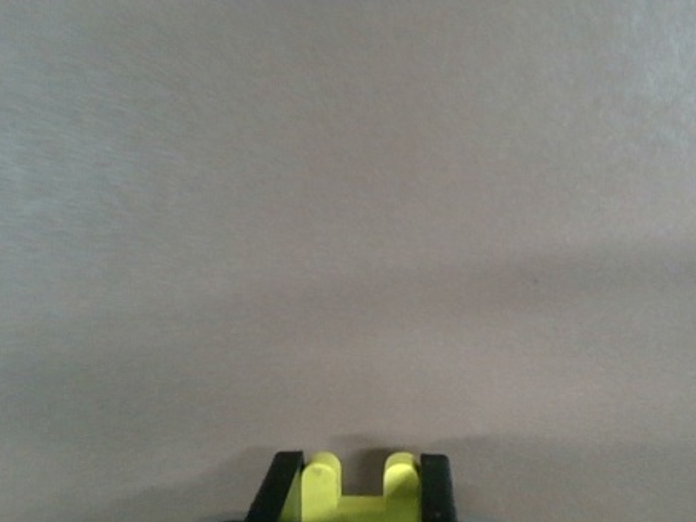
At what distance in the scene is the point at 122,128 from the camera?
16.9cm

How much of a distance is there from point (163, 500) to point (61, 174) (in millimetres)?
93

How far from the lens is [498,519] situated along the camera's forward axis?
16.8 cm

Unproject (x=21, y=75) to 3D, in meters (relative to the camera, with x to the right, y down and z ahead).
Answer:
(-0.085, -0.049, 0.170)

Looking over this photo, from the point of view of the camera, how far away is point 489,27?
16.1cm

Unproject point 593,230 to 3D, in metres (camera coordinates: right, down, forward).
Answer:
(0.066, -0.008, 0.162)

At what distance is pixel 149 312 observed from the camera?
0.172 metres

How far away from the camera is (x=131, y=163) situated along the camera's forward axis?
169 mm

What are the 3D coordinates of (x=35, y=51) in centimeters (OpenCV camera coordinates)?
(-8.1, -5.5, 16.9)

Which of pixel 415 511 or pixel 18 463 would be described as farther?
pixel 18 463

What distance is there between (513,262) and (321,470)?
0.073m

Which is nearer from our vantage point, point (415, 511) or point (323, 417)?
point (415, 511)

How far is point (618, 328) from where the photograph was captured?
163mm

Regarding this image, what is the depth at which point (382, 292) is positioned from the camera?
0.548 ft

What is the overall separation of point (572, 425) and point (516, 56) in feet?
0.331

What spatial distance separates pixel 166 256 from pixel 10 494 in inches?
3.17

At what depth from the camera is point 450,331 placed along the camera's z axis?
0.545ft

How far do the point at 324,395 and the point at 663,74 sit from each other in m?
0.125

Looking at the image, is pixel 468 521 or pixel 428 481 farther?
pixel 468 521

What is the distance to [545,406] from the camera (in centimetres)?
16.6
